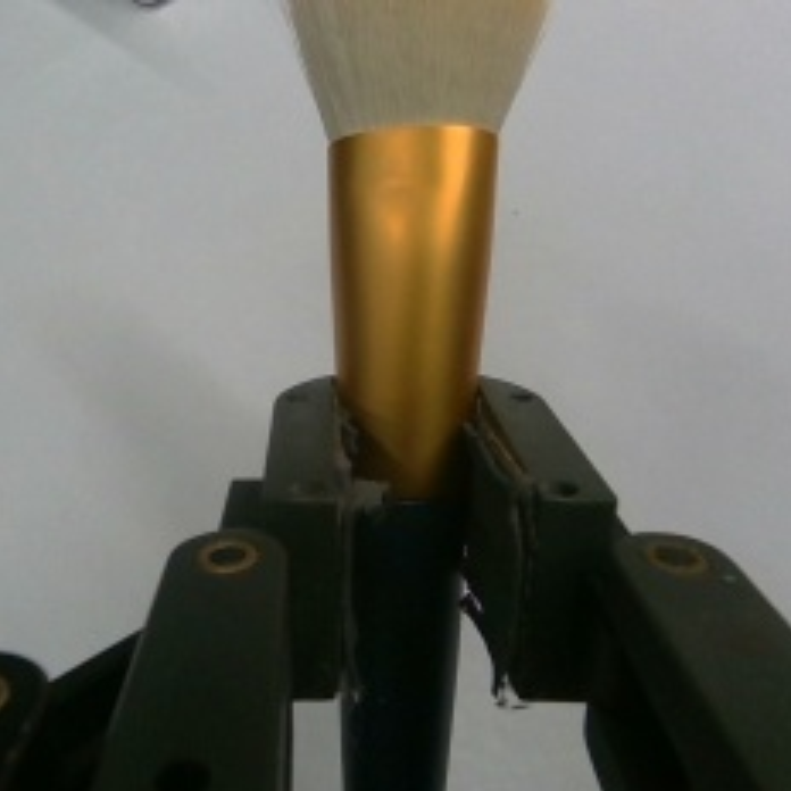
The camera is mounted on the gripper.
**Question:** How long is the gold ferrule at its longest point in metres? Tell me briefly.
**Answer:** Around 0.040 m, longest side.

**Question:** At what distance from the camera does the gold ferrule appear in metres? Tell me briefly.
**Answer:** 0.078 m.

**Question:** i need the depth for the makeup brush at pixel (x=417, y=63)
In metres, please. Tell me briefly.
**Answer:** 0.075 m.

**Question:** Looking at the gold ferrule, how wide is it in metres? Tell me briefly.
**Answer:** I'd estimate 0.016 m.

